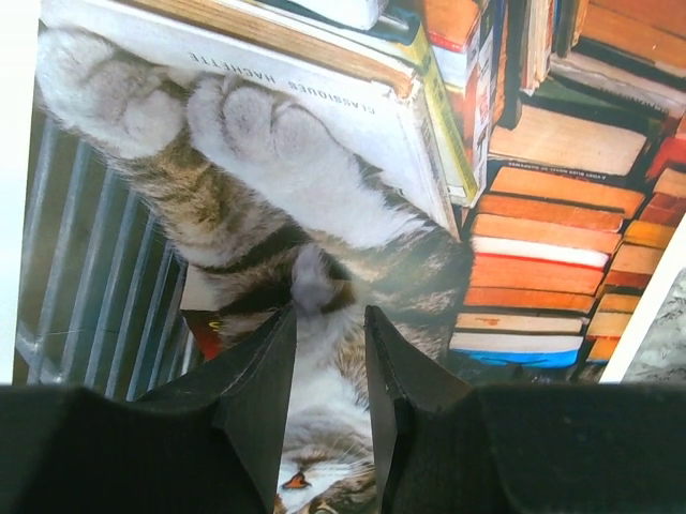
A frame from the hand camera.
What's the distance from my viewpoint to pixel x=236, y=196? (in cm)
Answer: approximately 11.6cm
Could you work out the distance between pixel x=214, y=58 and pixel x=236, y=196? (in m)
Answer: approximately 0.035m
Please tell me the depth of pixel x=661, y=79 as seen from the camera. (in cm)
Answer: approximately 15.3cm
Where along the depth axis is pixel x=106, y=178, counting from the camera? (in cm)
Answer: approximately 10.3cm
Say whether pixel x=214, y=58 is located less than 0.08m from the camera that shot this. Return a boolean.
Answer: false
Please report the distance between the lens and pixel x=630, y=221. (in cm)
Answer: approximately 17.7cm
